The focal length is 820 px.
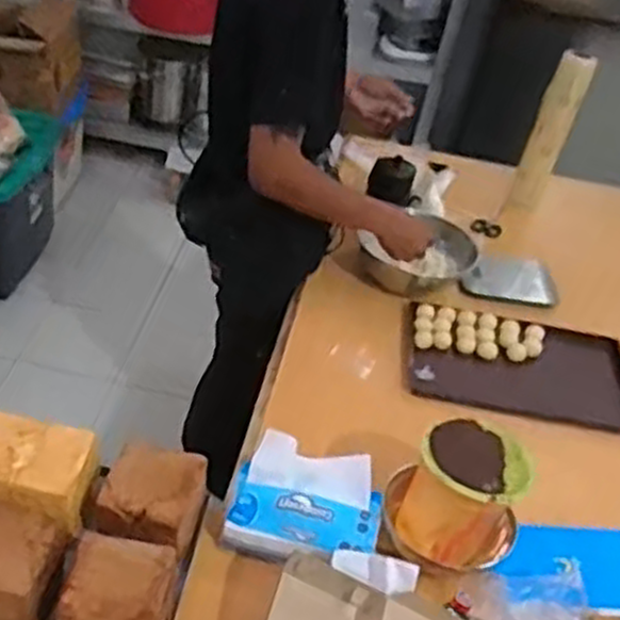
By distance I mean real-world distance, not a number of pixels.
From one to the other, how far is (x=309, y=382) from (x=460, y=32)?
1719 mm

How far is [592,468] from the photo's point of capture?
1.31 m

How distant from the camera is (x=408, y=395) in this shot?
1320 millimetres

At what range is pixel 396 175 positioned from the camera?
62.50 inches

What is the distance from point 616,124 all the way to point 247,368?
1490mm

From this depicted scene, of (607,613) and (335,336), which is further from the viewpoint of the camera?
(335,336)

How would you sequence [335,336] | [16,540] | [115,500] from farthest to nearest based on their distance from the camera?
[335,336] > [115,500] > [16,540]

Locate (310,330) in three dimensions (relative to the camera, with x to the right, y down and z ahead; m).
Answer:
(-0.003, 0.039, 1.362)

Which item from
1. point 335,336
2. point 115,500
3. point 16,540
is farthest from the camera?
point 335,336

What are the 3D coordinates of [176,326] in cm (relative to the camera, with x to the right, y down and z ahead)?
(-40.1, 5.4, 241.1)

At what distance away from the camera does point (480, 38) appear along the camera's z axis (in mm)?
2645

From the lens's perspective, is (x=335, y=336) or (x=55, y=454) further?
(x=335, y=336)

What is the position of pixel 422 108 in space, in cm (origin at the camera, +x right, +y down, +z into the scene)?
(33.6, -61.7, 278.2)

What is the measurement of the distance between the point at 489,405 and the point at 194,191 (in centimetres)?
62.2

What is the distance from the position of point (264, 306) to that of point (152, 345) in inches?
36.44

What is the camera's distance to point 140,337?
2.39 metres

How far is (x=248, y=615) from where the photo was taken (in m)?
0.93

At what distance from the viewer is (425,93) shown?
9.018 ft

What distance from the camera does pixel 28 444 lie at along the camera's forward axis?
95.1 centimetres

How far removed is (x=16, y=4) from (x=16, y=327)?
37.72 inches

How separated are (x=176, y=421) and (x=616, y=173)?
1.49 metres

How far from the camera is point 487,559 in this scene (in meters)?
1.02
